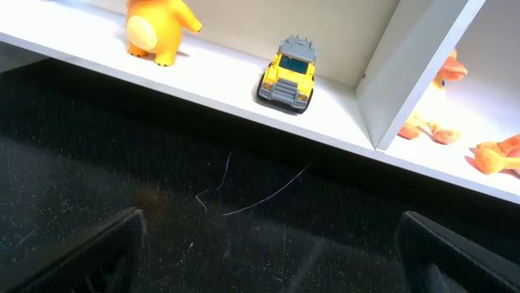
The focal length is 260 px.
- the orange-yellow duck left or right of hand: Left.
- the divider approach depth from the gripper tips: 8.3in.
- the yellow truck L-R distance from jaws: Right by 1.0in.
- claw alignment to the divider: Right by 5.9in, then up by 1.1in.
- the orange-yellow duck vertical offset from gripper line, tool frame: Up by 2.4in.
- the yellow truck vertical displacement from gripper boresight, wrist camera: Up by 0.6in.
